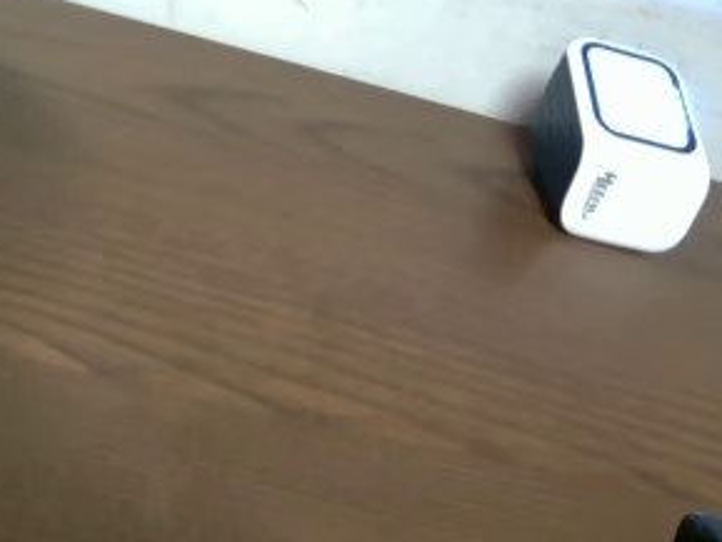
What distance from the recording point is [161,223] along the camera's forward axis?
385 mm

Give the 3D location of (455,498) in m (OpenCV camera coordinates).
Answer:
(0.036, 0.088, 0.319)

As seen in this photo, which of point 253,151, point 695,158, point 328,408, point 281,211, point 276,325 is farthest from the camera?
point 695,158

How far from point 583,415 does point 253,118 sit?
258mm

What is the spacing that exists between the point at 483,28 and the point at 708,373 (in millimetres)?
275

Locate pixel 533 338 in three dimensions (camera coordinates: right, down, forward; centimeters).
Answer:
(8.5, 3.4, 41.9)

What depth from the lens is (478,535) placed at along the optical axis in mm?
309

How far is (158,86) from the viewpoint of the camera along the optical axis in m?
0.49

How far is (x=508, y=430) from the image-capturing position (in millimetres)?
360

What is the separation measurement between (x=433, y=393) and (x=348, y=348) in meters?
0.04

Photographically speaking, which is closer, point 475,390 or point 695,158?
point 475,390

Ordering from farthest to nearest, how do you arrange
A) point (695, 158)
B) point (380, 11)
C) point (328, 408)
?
point (380, 11), point (695, 158), point (328, 408)

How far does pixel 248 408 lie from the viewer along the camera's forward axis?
0.32m

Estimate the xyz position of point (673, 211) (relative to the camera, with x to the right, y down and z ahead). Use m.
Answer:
(0.185, -0.036, 0.510)

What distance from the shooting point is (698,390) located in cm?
43.5

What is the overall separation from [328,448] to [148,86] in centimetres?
27.4

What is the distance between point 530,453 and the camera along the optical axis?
1.159ft

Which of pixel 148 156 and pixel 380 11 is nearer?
pixel 148 156

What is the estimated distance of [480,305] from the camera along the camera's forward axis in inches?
16.73

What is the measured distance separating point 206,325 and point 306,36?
0.30 metres

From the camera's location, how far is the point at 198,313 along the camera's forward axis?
1.136 ft

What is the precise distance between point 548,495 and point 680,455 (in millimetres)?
86

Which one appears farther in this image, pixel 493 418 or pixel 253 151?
pixel 253 151
